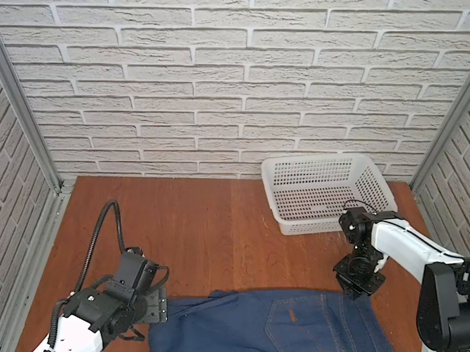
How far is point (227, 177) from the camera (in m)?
1.282
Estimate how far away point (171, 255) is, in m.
1.074
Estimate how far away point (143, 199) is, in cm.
121.1
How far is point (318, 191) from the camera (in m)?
1.232
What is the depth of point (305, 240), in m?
1.101
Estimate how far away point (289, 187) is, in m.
1.242
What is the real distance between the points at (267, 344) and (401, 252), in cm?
38.5
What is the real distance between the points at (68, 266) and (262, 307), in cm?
54.1
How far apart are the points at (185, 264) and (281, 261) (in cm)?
27.2
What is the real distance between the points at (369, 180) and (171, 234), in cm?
63.2
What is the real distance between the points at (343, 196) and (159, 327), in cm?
72.7
